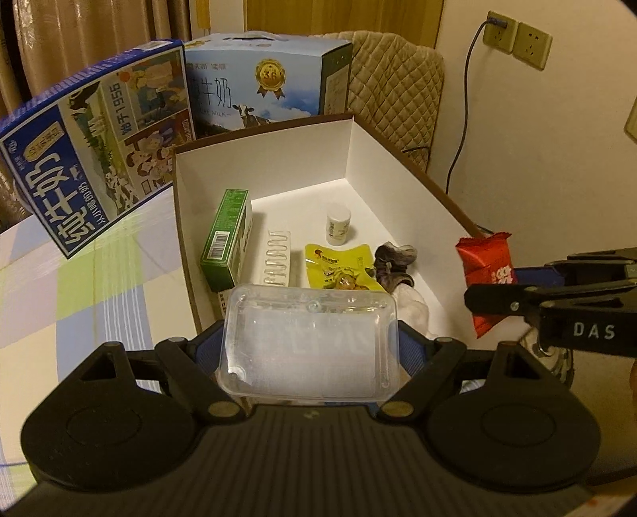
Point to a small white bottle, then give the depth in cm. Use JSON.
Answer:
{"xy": [339, 223], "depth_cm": 34.4}

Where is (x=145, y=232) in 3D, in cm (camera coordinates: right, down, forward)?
(-23.8, -2.9, 37.8)

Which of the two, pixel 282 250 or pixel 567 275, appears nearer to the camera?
pixel 567 275

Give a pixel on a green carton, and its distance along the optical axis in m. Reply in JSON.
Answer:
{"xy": [227, 239], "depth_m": 0.301}

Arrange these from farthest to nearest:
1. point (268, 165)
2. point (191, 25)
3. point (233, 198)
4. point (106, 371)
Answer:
point (191, 25), point (268, 165), point (233, 198), point (106, 371)

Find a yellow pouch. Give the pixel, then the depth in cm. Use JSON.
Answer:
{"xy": [339, 269], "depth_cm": 34.1}

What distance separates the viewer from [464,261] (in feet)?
0.573

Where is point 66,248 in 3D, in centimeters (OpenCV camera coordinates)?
(-36.1, -0.7, 32.8)

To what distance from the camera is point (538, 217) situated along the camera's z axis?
1.861 feet

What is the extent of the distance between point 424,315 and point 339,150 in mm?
266

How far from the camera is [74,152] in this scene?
27.1 centimetres

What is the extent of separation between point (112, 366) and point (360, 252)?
31.1 cm

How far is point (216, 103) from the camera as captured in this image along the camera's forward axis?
1.334ft

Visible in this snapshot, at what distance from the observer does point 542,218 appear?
0.556m

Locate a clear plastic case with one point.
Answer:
(311, 342)

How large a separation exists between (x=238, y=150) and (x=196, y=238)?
0.122 metres

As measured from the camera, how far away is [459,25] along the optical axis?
506mm

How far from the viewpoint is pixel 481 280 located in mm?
167

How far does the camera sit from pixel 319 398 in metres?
0.112

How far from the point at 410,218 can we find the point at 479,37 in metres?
0.569

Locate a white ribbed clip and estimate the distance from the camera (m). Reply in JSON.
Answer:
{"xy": [277, 259], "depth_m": 0.304}

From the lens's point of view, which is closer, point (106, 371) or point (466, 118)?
point (106, 371)

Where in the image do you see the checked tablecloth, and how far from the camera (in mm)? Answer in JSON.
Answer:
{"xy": [100, 278], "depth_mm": 324}
